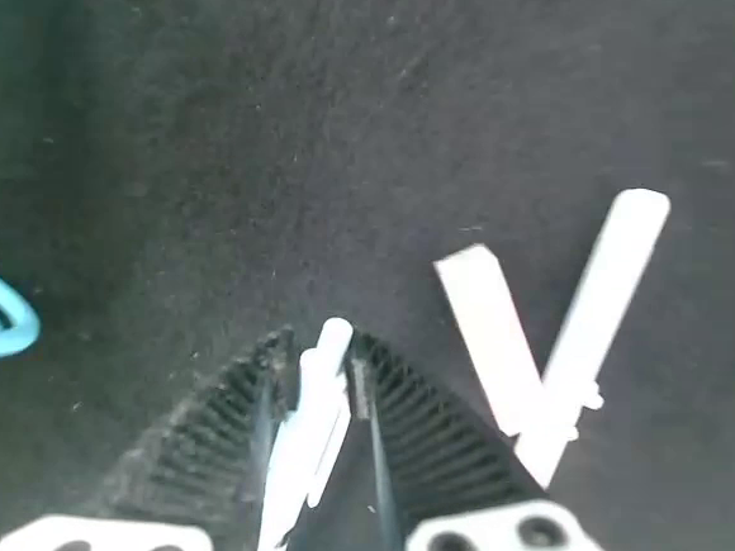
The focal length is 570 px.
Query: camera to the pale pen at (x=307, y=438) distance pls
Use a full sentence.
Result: From the look of it, the pale pen at (x=307, y=438) is 13.1 cm from the camera.
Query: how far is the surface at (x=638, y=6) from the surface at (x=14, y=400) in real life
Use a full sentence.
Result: Between the surface at (x=14, y=400) and the surface at (x=638, y=6), the distance is 22.6 cm.
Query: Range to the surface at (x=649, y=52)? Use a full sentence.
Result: The depth of the surface at (x=649, y=52) is 17.1 cm.
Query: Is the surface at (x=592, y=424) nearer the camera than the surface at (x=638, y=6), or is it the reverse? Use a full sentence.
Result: Looking at the surface at (x=592, y=424) and the surface at (x=638, y=6), the camera sits closer to the surface at (x=638, y=6).
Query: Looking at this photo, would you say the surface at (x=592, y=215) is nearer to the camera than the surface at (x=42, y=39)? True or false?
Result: false
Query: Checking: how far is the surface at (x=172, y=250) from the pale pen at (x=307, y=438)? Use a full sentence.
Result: Between the surface at (x=172, y=250) and the pale pen at (x=307, y=438), the distance is 7.9 cm.
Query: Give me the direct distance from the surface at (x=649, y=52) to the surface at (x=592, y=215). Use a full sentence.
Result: The 3D distance between the surface at (x=649, y=52) and the surface at (x=592, y=215) comes to 5.0 cm.
